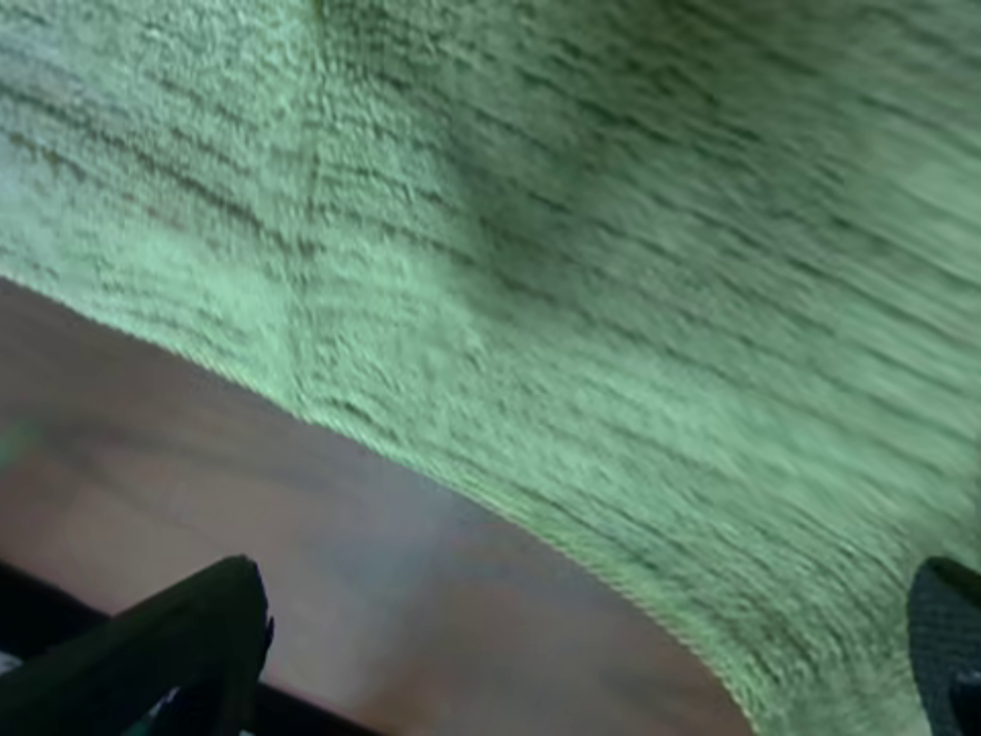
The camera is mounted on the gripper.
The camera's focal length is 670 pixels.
In the left-right direction, how far is the cloth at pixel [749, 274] from the fingers? Use centimetres.
2.5 cm to the right.

Quick one: depth of the cloth? Use centimetres.
9.4 cm.

Before grasping, in my camera's picture, do I need to go up or down to point straight at the cloth?
Up.

